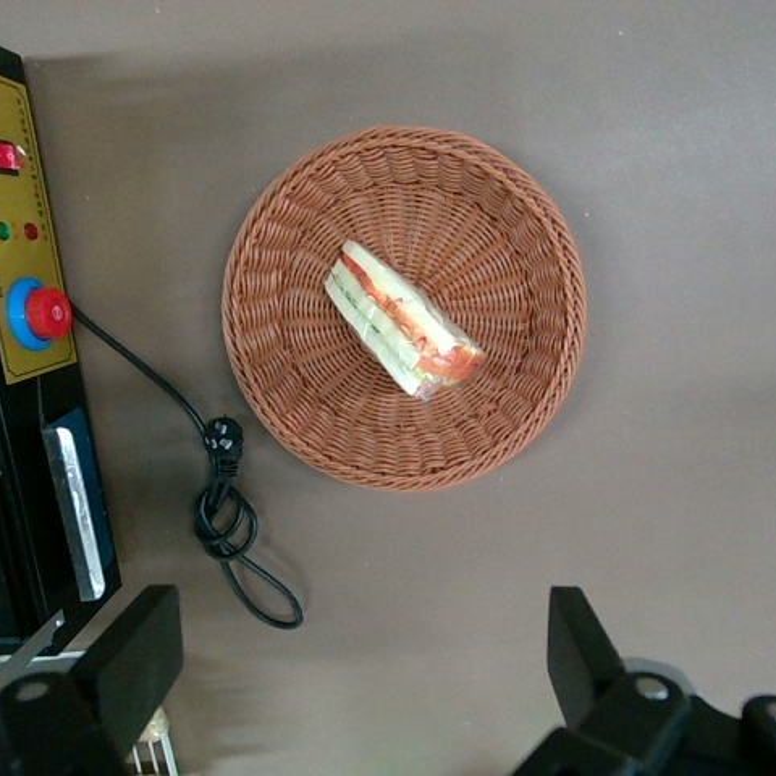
Q1. Which horizontal direction in the camera image points from the sandwich at <401, 320> toward the red stop button at <49, 314>: left or right?
A1. left

Q2. If I push the red stop button at <49, 314> from its left side, will it move toward the centre or away from the centre of the photo?
A2. toward the centre

